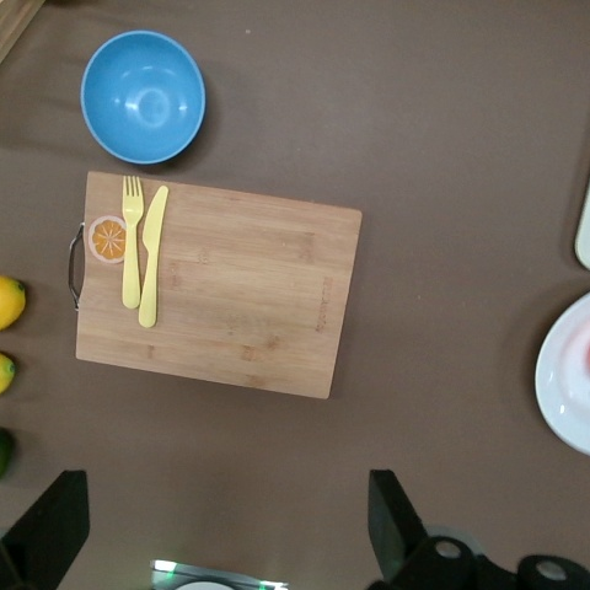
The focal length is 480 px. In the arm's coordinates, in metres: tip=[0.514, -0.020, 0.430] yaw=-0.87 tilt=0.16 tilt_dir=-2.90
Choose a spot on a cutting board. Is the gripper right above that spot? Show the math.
Cutting board: at (253, 271)
Going straight down, the gripper lands at: (276, 270)
Error right in the picture ≈ -0.027 m
Error up in the picture ≈ -0.001 m
Picture right, in the arm's axes = (cos(yaw), sin(yaw)) = (cos(-0.87), sin(-0.87)) = (0.645, -0.764)
Picture up, in the arm's axes = (-sin(yaw), cos(yaw)) = (0.764, 0.645)
Move = error right * picture right + error up * picture up = -0.027 * (0.645, -0.764) + (-0.001) * (0.764, 0.645) = (-0.018, 0.020) m
Target = tip + move = (0.514, -0.020) + (-0.018, 0.020) = (0.496, 0.000) m
Length of the move = sqrt((-0.018)^2 + 0.020^2) = 0.027 m
Lined up (within 0.02 m)? 0.027 >= 0.02, so no
